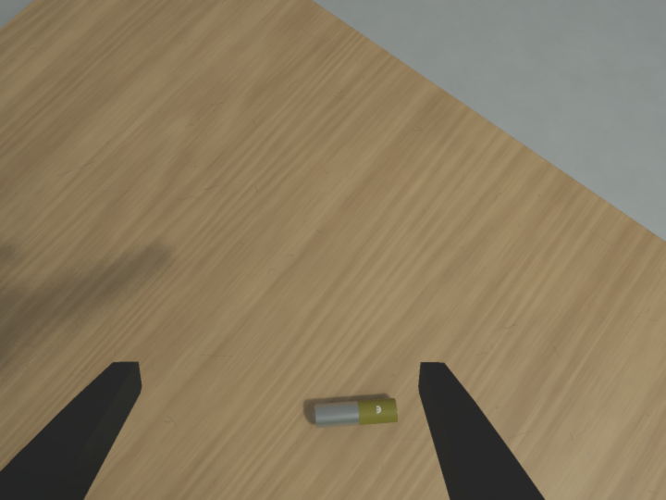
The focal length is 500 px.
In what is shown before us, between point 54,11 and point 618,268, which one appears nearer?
point 618,268

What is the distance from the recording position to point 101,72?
0.384m

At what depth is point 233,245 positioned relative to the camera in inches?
13.68

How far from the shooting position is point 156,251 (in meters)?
0.347

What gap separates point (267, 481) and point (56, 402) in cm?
14.3

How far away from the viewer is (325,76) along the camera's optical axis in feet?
1.257

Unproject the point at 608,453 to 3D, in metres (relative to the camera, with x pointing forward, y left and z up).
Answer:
(0.311, -0.170, -0.125)

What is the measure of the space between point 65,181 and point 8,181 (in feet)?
0.132

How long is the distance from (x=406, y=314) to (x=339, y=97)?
0.169m

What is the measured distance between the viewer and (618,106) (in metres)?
1.144

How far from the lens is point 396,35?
1.196 meters

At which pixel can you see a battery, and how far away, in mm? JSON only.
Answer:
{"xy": [355, 413], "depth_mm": 304}

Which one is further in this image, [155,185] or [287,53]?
[287,53]

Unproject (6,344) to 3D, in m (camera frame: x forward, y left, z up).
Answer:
(0.330, 0.214, -0.062)

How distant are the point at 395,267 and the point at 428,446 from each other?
0.116m

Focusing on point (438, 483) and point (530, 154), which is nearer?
point (438, 483)

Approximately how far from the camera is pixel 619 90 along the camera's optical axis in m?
1.156

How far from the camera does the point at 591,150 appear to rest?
111.6 cm
